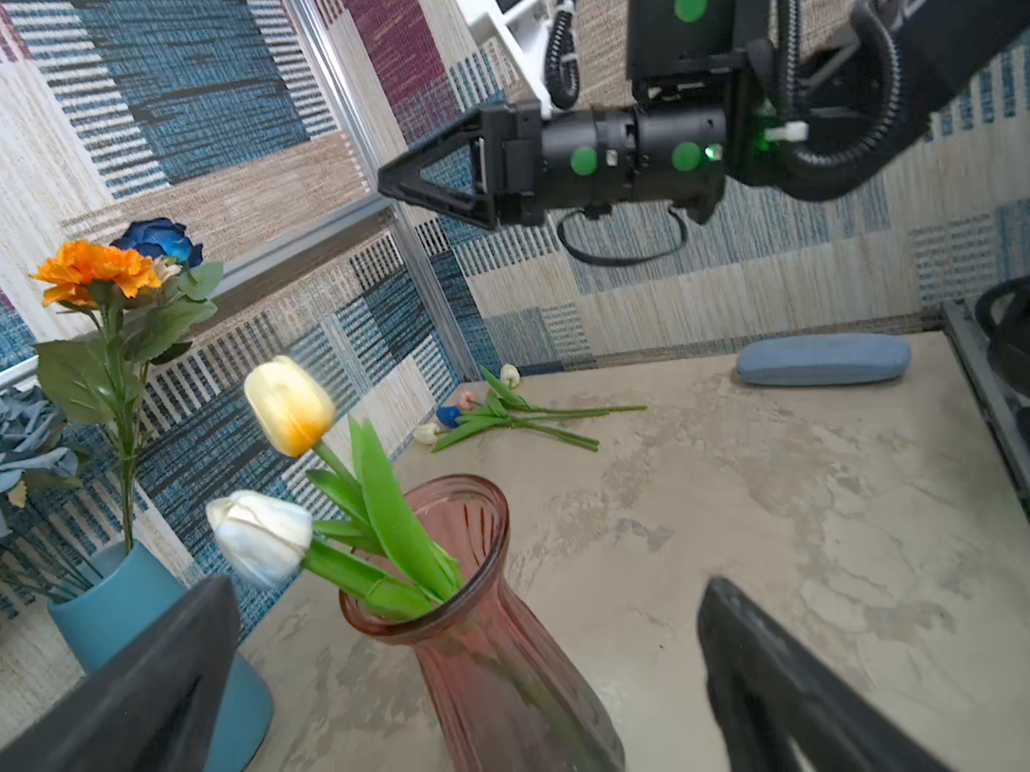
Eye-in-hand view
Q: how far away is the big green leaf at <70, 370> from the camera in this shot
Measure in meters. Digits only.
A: 0.396
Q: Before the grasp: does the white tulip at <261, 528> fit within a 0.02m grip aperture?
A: No.
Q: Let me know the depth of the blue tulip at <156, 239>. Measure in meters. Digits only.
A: 0.479
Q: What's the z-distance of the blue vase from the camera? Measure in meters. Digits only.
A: 0.389
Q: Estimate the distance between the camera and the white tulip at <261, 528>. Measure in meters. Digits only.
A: 0.202
